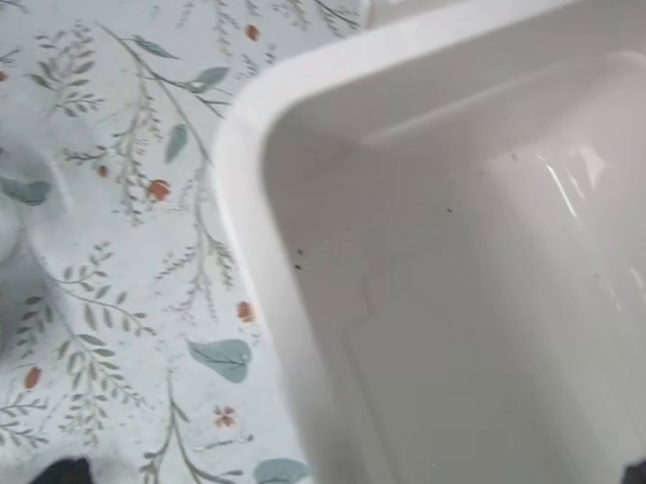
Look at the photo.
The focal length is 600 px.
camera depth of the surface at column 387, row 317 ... 0.34 meters
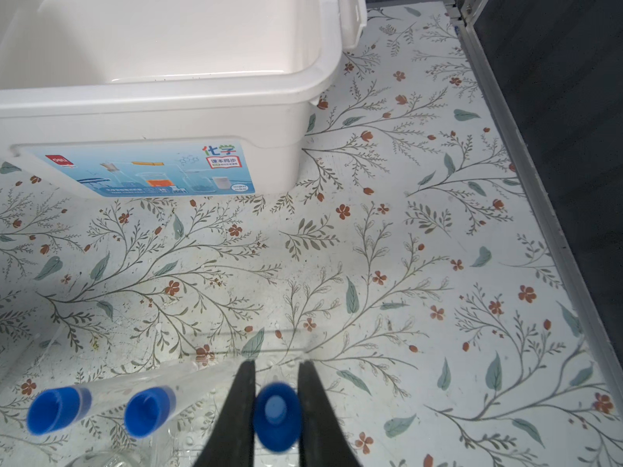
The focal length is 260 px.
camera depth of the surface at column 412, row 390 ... 0.26 meters
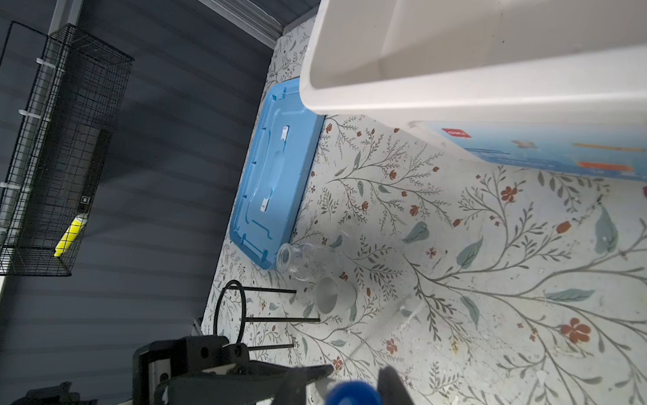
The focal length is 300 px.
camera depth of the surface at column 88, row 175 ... 0.51 meters
